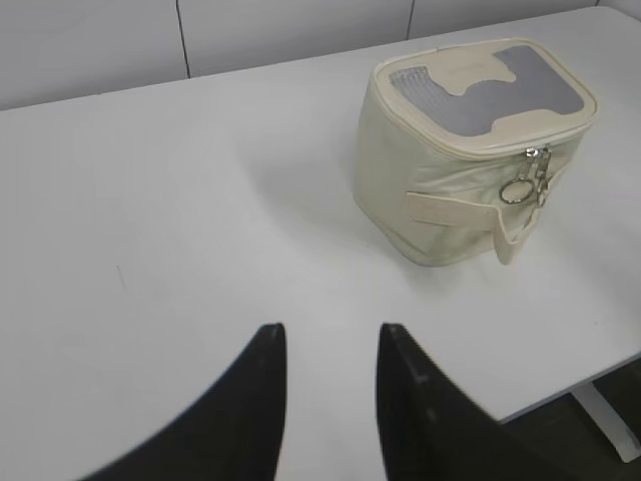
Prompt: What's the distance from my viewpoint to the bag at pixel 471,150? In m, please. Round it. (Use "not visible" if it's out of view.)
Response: 0.37 m.

